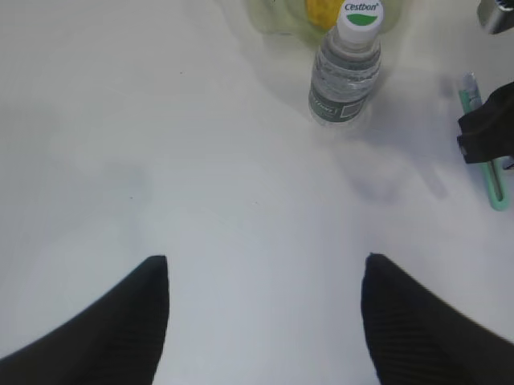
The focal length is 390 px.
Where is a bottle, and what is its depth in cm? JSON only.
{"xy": [347, 62], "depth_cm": 32.6}
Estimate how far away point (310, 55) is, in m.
0.479
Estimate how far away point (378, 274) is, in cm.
10.3
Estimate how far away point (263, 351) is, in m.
0.411
